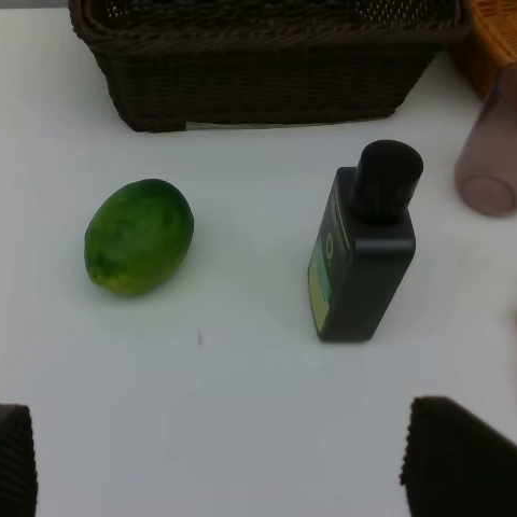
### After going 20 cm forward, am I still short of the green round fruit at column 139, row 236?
yes

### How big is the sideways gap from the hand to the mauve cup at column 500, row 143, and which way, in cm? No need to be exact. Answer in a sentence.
Laterally, the mauve cup at column 500, row 143 lies away from the gripper tips by 20 cm right.

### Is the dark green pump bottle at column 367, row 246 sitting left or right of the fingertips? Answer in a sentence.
Relative to the end effector, the dark green pump bottle at column 367, row 246 falls on the right.

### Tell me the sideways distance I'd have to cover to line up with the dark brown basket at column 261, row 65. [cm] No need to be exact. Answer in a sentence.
In the left-right direction, the dark brown basket at column 261, row 65 is displaced from the claw by 4 cm right.

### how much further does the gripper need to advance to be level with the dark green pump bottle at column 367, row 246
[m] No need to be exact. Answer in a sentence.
Along where the gripper points, the separation between its tips and the dark green pump bottle at column 367, row 246 is 0.22 m.

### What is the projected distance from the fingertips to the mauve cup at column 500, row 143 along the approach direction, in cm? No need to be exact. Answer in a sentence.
Along the tool axis, the mauve cup at column 500, row 143 sits beyond the tool tip by 35 cm.

